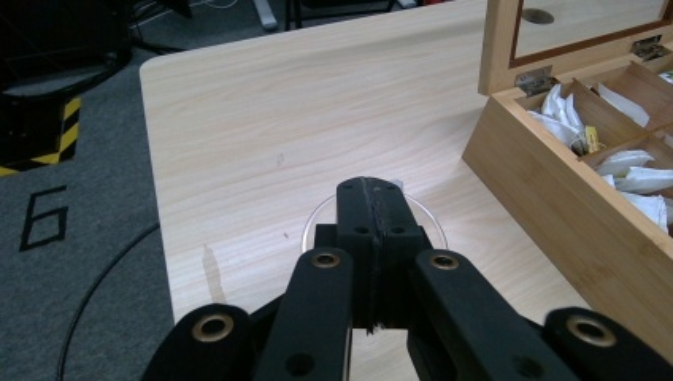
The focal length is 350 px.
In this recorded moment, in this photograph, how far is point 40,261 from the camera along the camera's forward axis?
0.954 metres

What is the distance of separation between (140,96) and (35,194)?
524 mm

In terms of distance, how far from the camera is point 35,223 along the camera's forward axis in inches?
40.47

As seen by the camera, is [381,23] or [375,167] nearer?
[375,167]

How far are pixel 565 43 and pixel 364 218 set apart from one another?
30.3 cm

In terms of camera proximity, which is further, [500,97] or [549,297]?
[500,97]

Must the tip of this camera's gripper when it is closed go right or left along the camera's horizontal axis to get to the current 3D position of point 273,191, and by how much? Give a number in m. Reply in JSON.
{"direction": "left", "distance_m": 0.065}

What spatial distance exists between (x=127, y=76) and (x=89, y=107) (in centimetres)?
21.5

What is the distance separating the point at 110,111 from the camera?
1.329 meters

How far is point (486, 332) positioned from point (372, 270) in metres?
0.034

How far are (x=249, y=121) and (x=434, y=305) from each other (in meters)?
0.327

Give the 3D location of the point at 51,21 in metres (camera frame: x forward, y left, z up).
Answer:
(1.293, 1.077, 0.640)

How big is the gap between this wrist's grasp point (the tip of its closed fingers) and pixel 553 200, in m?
0.200

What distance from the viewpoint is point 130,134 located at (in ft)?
4.131

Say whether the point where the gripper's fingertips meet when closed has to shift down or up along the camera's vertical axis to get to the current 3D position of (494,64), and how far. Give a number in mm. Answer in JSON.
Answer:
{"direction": "up", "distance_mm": 105}

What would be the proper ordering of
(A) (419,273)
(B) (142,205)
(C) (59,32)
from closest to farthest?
(A) (419,273), (B) (142,205), (C) (59,32)

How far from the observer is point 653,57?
323 millimetres

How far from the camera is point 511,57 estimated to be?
0.267m

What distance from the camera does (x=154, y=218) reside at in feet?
3.412

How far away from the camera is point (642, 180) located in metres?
0.231

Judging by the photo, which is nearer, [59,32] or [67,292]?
[67,292]

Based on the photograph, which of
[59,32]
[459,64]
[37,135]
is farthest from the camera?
[59,32]

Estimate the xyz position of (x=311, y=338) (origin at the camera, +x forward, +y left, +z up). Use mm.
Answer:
(52, 4, -23)

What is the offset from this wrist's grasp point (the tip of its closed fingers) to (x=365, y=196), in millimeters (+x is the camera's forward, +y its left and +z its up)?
(-2, 0, 6)

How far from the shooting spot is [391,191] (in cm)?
11.8

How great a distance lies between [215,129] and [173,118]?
0.050 m

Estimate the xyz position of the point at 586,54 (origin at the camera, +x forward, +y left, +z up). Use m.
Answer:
(0.294, -0.215, 0.117)
